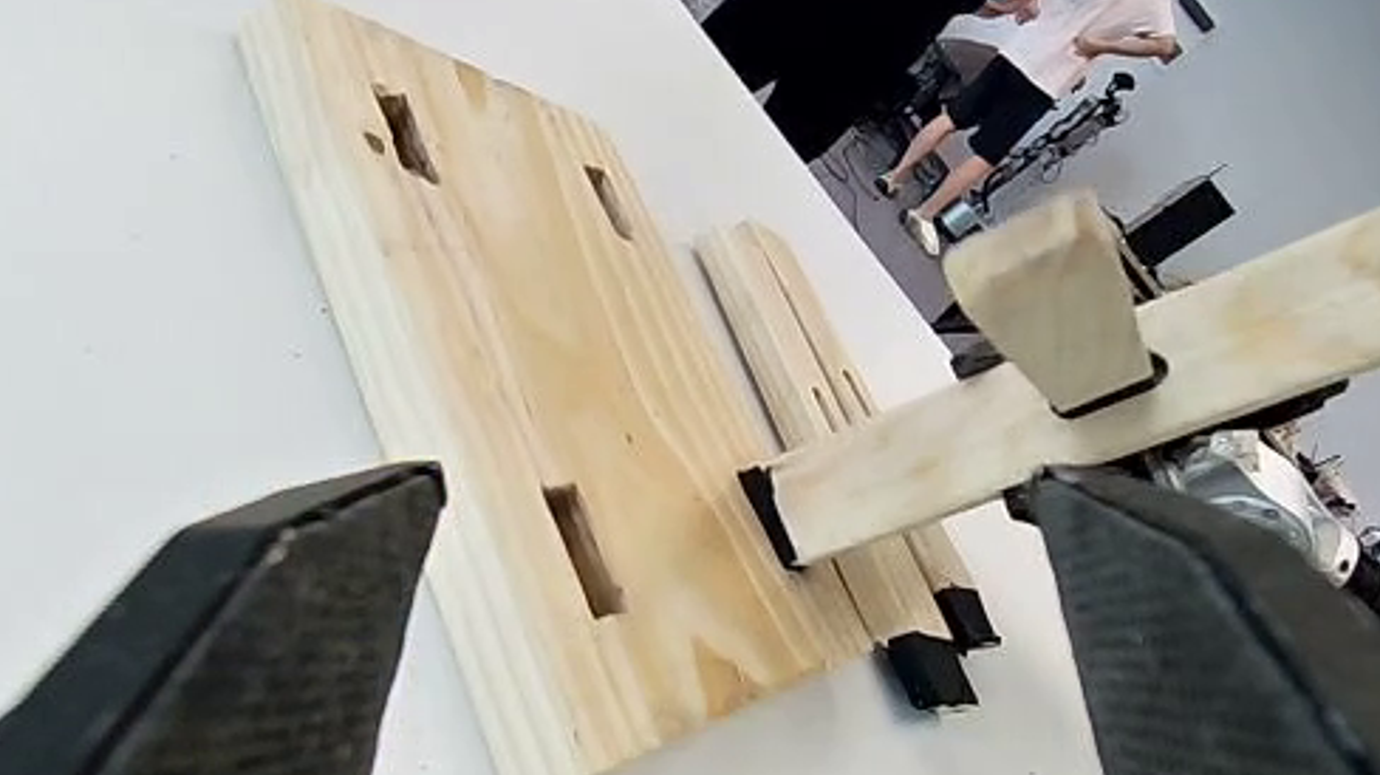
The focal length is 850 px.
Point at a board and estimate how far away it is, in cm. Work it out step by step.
Pixel: (530, 343)
Edge pixels: (362, 19), (693, 729)
Apparent size = sqrt((693 - 362)^2 + (729 - 19)^2) = 783 px
Real size: about 23.5 cm
Distance = focal length * real size / apparent size = 850 * 23.5 / 783 = 25.5 cm
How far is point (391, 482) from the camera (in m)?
0.09
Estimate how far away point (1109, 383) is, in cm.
22.5
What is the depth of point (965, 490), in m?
0.26
